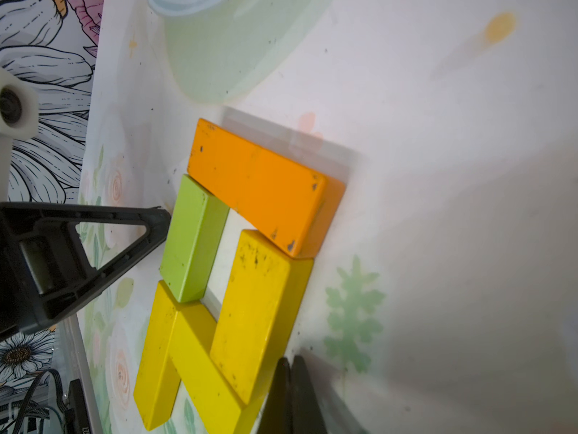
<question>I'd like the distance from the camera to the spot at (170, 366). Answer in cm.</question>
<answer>14.8 cm</answer>
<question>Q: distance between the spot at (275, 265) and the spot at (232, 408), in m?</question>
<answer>0.063 m</answer>
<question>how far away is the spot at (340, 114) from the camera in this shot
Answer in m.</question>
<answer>0.089 m</answer>
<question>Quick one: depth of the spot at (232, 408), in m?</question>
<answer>0.101 m</answer>
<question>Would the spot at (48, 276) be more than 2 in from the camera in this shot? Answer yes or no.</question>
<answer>yes</answer>
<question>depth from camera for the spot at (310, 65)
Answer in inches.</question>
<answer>3.9 in</answer>
